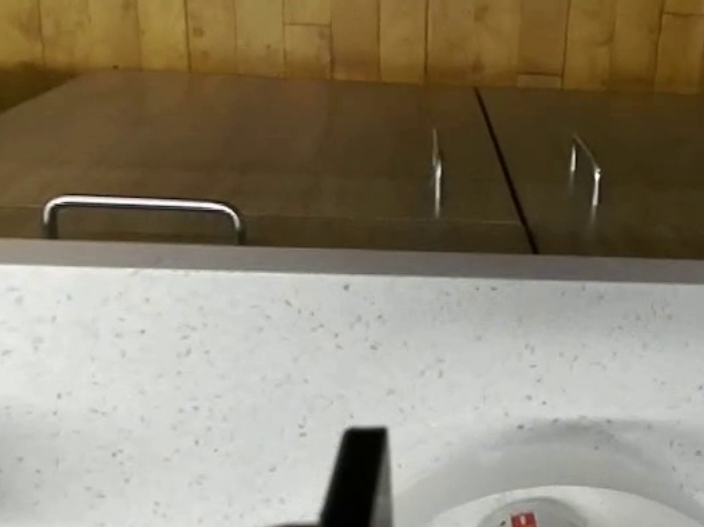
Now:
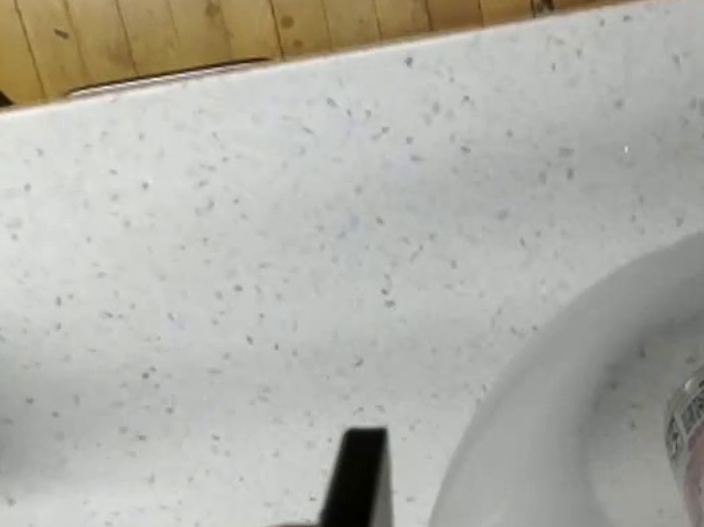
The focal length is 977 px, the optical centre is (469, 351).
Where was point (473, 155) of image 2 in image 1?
[378, 352]
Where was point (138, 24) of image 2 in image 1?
[52, 3]
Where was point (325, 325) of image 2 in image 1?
[254, 441]
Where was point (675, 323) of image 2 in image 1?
[492, 476]
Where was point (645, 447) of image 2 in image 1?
out of view
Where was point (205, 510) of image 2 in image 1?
out of view
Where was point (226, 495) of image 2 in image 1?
out of view
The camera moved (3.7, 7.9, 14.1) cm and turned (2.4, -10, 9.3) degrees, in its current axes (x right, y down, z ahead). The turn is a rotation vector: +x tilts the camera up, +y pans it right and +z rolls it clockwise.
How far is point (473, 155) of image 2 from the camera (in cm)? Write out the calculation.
Same point in image 1: (378, 352)
Lens distortion: small
Without the rotation = (378, 352) rotated by (-2.4, 10, -9.3) degrees = (553, 394)
Shift in y = 394 - 155 = 239 px
Pixels from centre = 394 - 351 = 43 px
Depth = (focal length * move down - pixels from centre * move ahead) / shift = (977 * 7.9 - 43 * 14.1) / 239 = (7718.3 - 606.3) / 239 = 7112 / 239 = 29.8 cm
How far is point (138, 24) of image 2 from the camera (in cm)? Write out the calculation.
Same point in image 1: (52, 3)
Lens distortion: small
Without the rotation = (52, 3) rotated by (-2.4, 10, -9.3) degrees = (202, 121)
Shift in y = 121 - 24 = 97 px
Pixels from centre = 121 - 351 = -230 px
Depth = (focal length * move down - pixels from centre * move ahead) / shift = (977 * 7.9 - (-230) * 14.1) / 97 = (7718.3 - (-3243)) / 97 = 10961.3 / 97 = 113.0 cm
